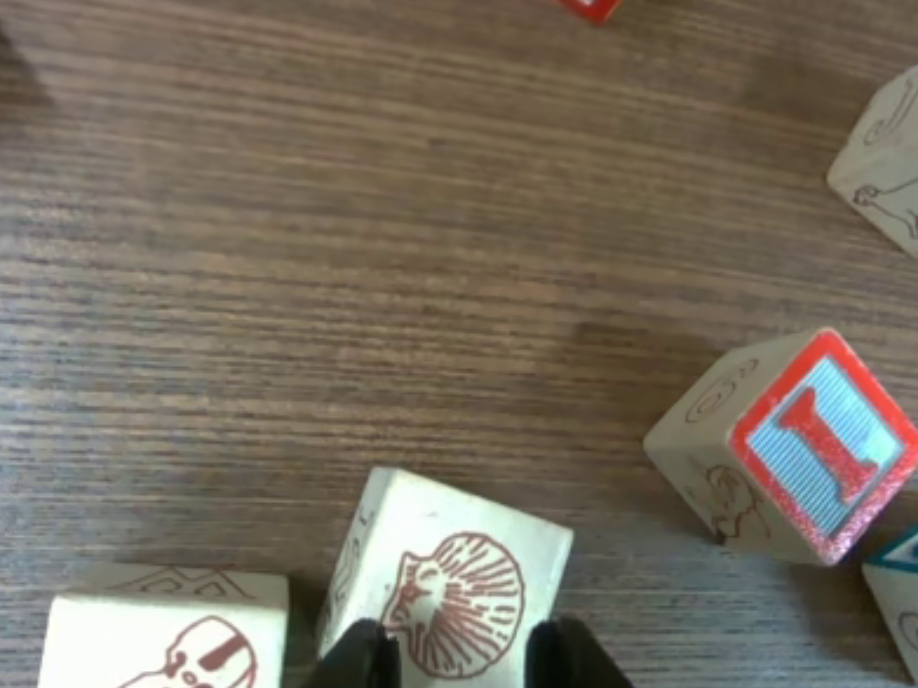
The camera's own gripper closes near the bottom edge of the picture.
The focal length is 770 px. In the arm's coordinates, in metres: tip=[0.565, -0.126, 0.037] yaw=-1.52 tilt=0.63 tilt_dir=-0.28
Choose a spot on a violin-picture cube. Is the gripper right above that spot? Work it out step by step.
Violin-picture cube: pixel (170, 679)
Going straight down, the gripper lands at: (443, 637)
Offset right in the picture ≈ -0.037 m
Offset up in the picture ≈ -0.006 m
Picture right, in the arm's axes = (cos(yaw), sin(yaw)) = (cos(-1.52), sin(-1.52)) = (0.051, -0.999)
Picture up, in the arm's axes = (-sin(yaw), cos(yaw)) = (0.999, 0.051)
Move = offset right · picture right + offset up · picture up = -0.037 · (0.051, -0.999) + (-0.006) · (0.999, 0.051) = (-0.008, 0.037) m
Goal = tip + move = (0.565, -0.126) + (-0.008, 0.037) = (0.557, -0.089) m
Distance to move = √((-0.008)² + 0.037²) = 0.038 m
Lined up (within 0.02 m)? 0.038 ≥ 0.02, so no
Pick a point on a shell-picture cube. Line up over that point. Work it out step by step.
Shell-picture cube: pixel (454, 597)
Going straight down, the gripper lands at: (443, 637)
Offset right in the picture ≈ 0.001 m
Offset up in the picture ≈ 0.005 m
Picture right, in the arm's axes = (cos(yaw), sin(yaw)) = (cos(-1.52), sin(-1.52)) = (0.051, -0.999)
Picture up, in the arm's axes = (-sin(yaw), cos(yaw)) = (0.999, 0.051)
Move = offset right · picture right + offset up · picture up = 0.001 · (0.051, -0.999) + 0.005 · (0.999, 0.051) = (0.005, -0.001) m
Goal = tip + move = (0.565, -0.126) + (0.005, -0.001) = (0.570, -0.127) m
Distance to move = √(0.005² + (-0.001)²) = 0.005 m
Already lined up (within 0.02 m)? 0.005 < 0.02, so yes
